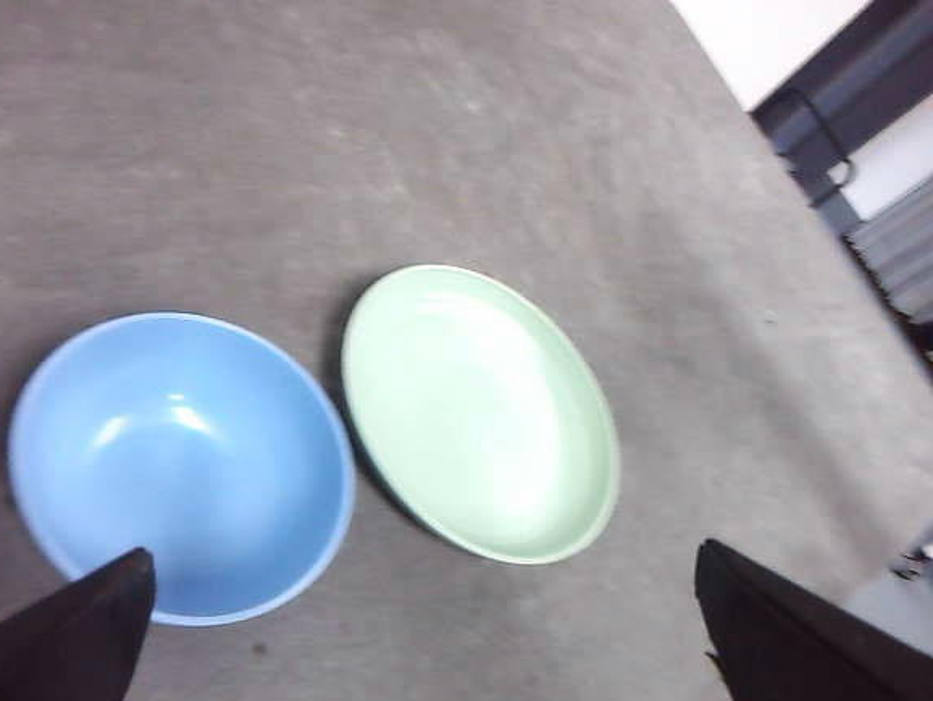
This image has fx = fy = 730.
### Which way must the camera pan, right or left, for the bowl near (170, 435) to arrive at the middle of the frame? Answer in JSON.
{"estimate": "left"}

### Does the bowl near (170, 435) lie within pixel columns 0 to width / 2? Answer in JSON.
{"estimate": "yes"}

